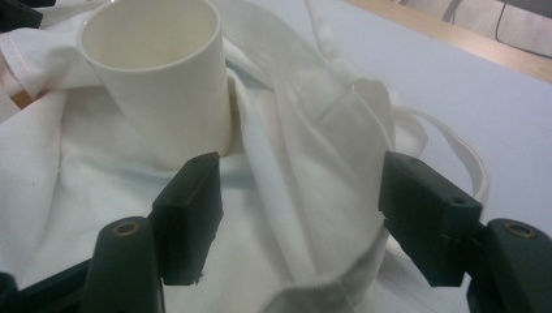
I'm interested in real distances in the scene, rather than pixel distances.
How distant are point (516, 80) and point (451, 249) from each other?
0.34 metres

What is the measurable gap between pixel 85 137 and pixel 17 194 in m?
0.07

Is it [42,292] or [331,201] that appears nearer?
[42,292]

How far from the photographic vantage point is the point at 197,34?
0.17m

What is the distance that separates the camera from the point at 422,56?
32.4 centimetres

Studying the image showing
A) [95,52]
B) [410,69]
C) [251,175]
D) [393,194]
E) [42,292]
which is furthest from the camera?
[410,69]

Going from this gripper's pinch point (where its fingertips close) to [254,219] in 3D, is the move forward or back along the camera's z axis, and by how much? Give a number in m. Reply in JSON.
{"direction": "forward", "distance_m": 0.071}

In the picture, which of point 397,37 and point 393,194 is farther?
point 397,37

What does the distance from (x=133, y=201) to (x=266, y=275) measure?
10.2 centimetres

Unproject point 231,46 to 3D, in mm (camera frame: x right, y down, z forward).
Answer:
(-35, -89, 225)

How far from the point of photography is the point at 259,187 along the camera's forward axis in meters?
0.19

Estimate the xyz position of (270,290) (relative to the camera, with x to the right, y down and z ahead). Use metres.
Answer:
(-0.003, 0.075, 0.160)

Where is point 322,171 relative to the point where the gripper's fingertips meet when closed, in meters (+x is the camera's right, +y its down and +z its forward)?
(0.021, 0.001, 0.064)

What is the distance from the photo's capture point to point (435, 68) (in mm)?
312

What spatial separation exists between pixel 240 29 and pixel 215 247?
16.1 centimetres

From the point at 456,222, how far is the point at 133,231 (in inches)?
3.02

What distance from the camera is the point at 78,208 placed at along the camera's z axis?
0.18 metres

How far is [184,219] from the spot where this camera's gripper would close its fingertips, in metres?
0.06

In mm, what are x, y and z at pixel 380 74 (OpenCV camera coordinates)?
(112, -87, 298)

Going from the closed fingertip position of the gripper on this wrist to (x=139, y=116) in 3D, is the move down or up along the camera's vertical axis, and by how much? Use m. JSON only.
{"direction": "up", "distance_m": 0.030}

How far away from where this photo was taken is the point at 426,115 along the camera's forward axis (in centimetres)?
25.5

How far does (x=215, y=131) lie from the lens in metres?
0.18

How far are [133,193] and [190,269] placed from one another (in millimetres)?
145

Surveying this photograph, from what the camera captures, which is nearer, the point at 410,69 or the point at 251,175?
the point at 251,175

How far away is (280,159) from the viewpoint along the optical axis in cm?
19.8

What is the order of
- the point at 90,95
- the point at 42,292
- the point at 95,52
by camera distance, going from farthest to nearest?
1. the point at 90,95
2. the point at 95,52
3. the point at 42,292

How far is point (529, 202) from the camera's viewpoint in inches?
8.48
